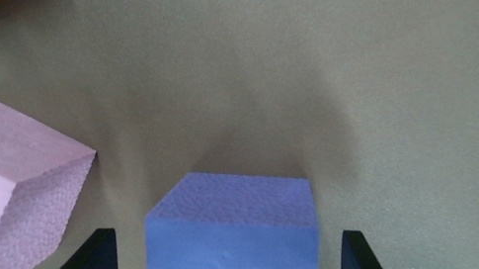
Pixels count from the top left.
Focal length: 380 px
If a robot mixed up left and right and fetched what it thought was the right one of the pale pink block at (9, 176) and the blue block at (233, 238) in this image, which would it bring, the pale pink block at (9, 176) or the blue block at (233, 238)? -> The pale pink block
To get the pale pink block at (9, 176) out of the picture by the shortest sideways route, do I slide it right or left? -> Left
